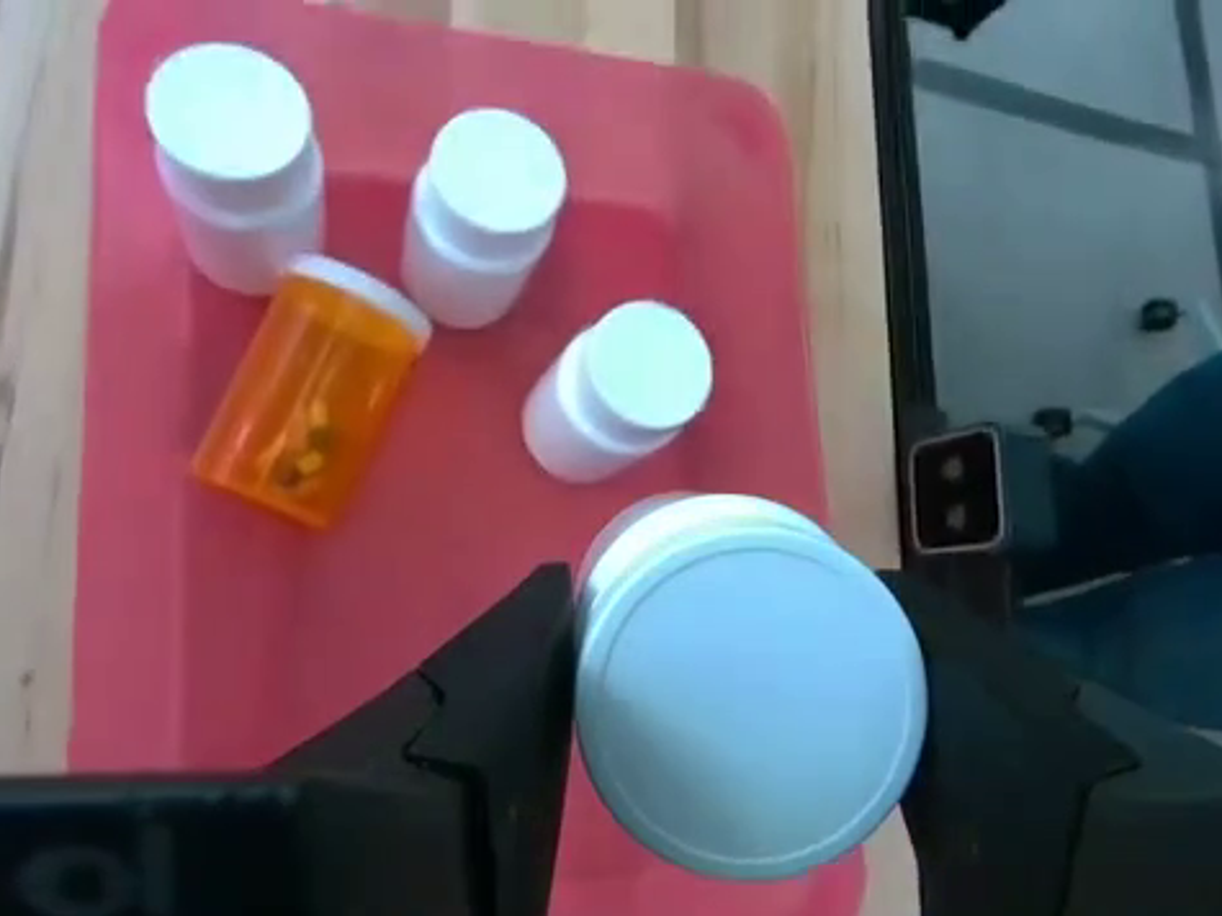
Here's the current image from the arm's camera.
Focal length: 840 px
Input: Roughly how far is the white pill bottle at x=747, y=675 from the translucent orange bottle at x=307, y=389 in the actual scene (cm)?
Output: 18.7 cm
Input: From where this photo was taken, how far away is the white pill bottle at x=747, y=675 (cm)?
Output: 8.1 cm
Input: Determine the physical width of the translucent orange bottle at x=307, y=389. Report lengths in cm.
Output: 4.2 cm
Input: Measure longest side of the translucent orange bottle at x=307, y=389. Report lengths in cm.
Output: 6.8 cm
